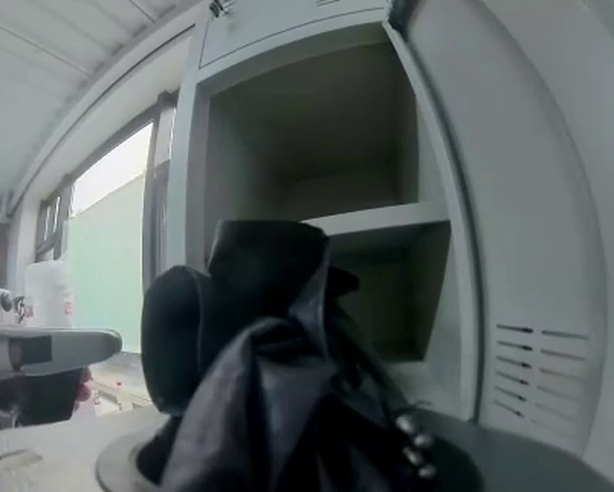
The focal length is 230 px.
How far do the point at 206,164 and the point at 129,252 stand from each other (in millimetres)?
1466

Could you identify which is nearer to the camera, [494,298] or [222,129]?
[494,298]

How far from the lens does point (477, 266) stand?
0.504 ft

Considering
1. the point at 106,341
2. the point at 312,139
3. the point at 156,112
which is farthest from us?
the point at 156,112

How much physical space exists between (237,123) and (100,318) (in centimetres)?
194.3

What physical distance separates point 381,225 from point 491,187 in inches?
4.41

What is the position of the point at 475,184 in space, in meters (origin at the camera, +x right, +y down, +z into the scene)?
(0.128, -0.050, 0.157)

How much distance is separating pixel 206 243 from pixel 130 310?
1.49 m

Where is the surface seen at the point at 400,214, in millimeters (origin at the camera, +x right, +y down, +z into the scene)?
(97, -34, 234)

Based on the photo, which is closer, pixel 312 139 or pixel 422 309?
pixel 422 309

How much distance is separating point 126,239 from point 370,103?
165.5cm

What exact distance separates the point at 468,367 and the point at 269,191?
0.48 m

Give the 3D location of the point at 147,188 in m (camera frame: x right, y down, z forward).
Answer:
(-0.955, -0.377, 1.217)

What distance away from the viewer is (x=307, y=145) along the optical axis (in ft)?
1.56

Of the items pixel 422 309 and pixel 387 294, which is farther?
pixel 387 294

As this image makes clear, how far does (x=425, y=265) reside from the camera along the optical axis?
0.34m

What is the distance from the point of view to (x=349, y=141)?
474mm

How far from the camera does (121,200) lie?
1410 mm

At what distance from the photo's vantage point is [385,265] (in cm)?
54.6

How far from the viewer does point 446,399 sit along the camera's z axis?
20.6cm

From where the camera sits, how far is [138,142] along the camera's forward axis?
149.1 cm

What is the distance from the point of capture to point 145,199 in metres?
1.20

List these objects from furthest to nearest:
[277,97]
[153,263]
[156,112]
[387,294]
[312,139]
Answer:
[156,112], [153,263], [387,294], [312,139], [277,97]
